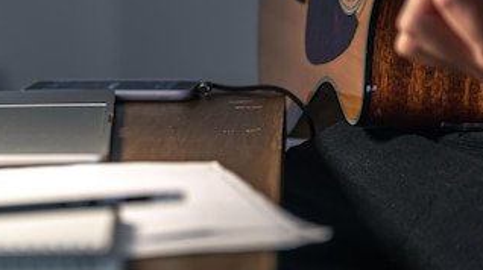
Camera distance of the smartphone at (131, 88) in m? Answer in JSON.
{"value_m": 1.47}
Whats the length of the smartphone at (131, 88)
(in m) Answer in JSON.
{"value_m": 0.13}
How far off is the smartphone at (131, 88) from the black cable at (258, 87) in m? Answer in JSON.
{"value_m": 0.10}
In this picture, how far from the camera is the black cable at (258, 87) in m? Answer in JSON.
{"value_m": 1.49}
